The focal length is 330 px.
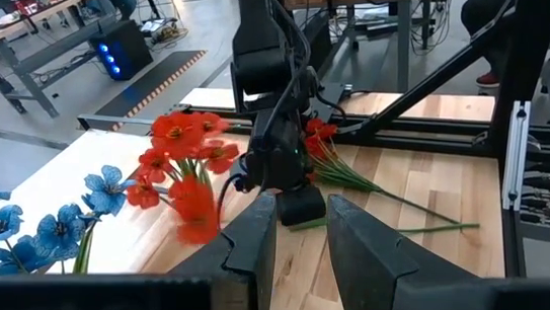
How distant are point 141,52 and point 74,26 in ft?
2.523

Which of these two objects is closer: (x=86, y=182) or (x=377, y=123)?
(x=86, y=182)

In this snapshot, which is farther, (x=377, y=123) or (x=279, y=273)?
(x=377, y=123)

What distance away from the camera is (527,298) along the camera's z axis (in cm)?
3.6

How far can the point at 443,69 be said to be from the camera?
0.470 metres

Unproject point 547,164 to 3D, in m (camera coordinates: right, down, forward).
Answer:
(0.429, 0.015, 0.510)

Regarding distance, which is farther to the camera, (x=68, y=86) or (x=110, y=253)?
(x=68, y=86)

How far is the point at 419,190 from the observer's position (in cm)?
52.0

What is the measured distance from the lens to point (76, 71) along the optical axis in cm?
390.5

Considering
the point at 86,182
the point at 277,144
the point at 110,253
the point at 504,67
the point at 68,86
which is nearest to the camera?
the point at 86,182

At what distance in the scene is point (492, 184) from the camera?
496 millimetres

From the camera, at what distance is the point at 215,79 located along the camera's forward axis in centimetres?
292.8

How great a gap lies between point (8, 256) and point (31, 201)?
11.80 inches

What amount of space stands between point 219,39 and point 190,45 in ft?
1.140

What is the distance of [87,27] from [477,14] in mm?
3330

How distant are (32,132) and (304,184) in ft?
11.259

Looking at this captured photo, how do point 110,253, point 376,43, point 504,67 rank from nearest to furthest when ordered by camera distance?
point 504,67
point 110,253
point 376,43

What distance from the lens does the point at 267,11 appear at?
0.377m

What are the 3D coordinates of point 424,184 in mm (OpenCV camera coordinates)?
(241, 48, 526)

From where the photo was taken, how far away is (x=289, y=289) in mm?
446

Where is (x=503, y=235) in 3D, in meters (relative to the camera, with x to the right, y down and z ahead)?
(0.305, 0.107, 0.432)

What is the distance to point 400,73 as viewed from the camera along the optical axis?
164.0 centimetres

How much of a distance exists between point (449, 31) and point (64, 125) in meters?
3.414
